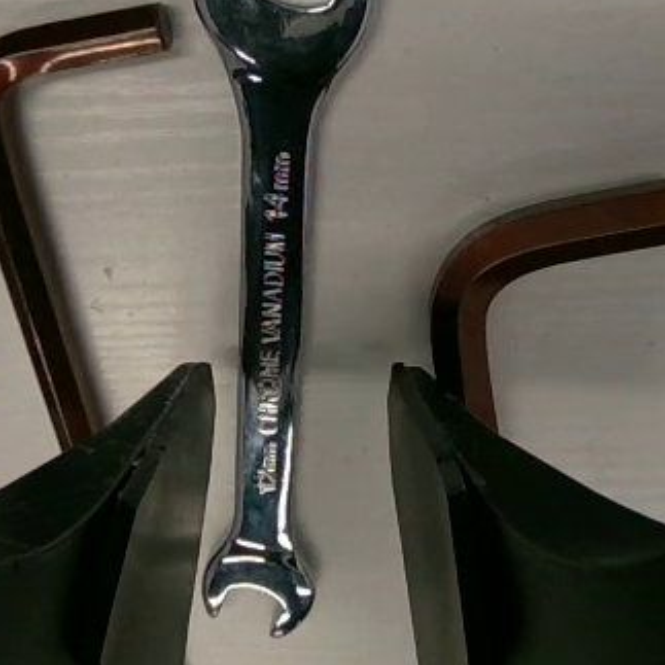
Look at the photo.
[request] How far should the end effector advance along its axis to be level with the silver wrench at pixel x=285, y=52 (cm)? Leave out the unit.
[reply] 3.2
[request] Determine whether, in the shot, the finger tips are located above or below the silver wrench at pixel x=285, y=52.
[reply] below
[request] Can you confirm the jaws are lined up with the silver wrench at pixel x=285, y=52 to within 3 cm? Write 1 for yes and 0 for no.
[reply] 0
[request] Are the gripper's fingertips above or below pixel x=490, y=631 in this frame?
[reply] above
